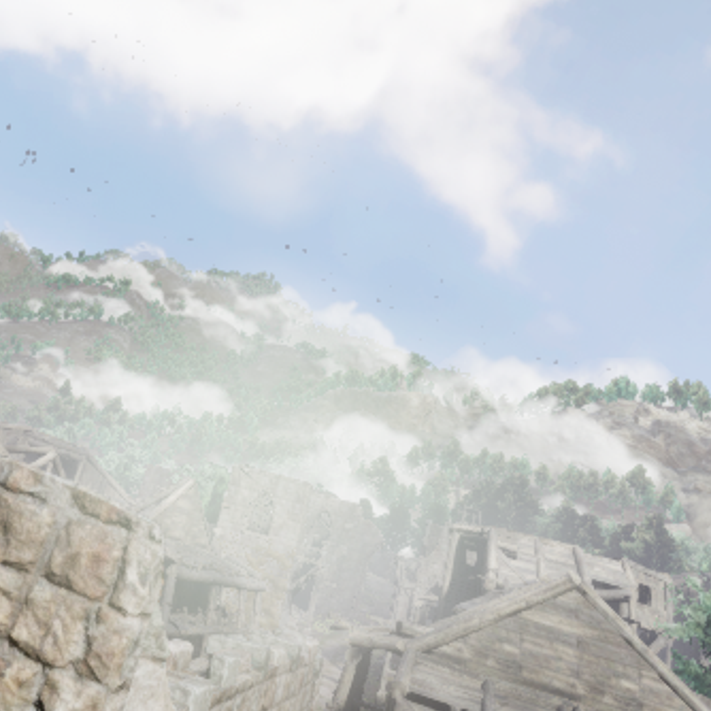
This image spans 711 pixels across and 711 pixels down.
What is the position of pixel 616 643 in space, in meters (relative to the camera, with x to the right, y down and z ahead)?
(6.86, 7.62, 21.26)

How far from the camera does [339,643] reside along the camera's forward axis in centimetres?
6009

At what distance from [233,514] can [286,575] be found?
5.62m

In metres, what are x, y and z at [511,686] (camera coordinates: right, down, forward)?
(4.01, 8.78, 21.06)

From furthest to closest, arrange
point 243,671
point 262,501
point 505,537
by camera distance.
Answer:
point 262,501 > point 505,537 > point 243,671

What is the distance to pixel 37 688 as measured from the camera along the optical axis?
3693mm

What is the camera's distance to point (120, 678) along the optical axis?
3.78m

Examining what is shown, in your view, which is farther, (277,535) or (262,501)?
(262,501)

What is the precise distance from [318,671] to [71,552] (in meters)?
11.2

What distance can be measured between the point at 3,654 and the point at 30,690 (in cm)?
24

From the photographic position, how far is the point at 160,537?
390cm

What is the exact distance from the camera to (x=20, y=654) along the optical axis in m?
3.74

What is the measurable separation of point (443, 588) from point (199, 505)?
15455 mm

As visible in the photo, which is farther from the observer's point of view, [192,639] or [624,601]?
[624,601]

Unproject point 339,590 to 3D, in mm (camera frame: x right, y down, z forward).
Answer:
(-2333, 22855, 73296)

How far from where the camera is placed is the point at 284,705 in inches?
463

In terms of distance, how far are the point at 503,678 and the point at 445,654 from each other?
5.24 feet

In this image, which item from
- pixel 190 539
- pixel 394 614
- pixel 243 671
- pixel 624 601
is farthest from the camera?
pixel 394 614

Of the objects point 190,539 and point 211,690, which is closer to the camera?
point 211,690

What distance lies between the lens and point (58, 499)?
3.95 m

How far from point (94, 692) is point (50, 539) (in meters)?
0.80

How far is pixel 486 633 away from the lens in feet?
71.5

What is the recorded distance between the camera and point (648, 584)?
42335 mm
